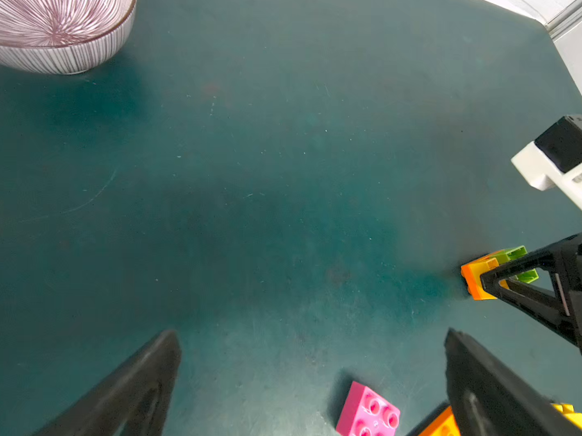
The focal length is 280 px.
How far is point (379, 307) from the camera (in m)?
0.230
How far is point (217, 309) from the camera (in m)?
0.186
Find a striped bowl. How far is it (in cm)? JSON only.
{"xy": [32, 10], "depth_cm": 19.9}
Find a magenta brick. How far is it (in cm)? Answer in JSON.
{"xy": [367, 416], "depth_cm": 18.2}
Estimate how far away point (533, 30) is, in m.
0.569
